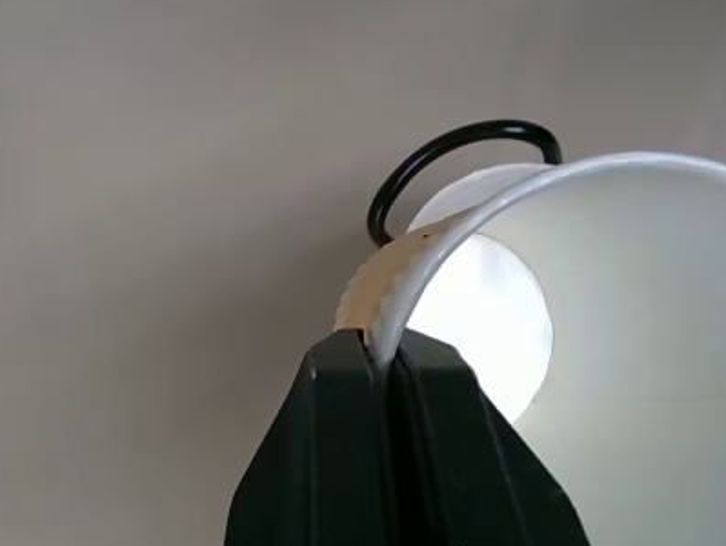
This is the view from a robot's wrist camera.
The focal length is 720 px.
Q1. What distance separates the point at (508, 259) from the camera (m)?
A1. 0.167 metres

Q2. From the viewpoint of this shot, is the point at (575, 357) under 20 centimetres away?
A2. yes

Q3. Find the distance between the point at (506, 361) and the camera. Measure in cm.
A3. 17.4 centimetres

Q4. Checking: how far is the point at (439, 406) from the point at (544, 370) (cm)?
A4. 11.0 centimetres

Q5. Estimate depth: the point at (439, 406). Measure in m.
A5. 0.073 metres

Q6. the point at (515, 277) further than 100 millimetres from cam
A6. yes

